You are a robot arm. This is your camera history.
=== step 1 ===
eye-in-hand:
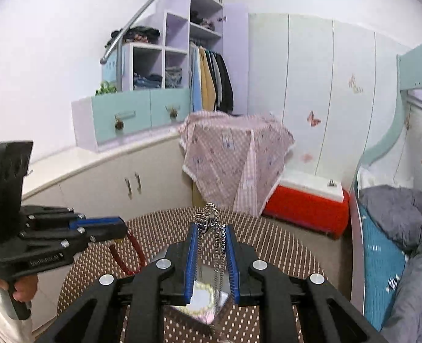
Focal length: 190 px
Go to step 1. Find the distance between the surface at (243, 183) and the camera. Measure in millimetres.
Around 1034 mm.
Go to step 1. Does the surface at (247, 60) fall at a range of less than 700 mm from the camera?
No.
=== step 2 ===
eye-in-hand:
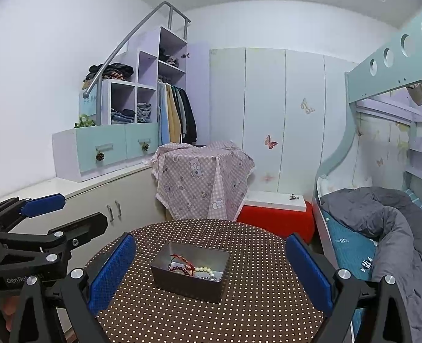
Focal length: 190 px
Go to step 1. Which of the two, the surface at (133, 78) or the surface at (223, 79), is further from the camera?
The surface at (223, 79).
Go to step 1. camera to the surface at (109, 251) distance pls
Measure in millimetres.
Around 366 mm.
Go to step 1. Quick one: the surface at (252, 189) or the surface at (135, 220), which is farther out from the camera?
The surface at (252, 189).
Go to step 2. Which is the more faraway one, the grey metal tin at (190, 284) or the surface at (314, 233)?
The surface at (314, 233).
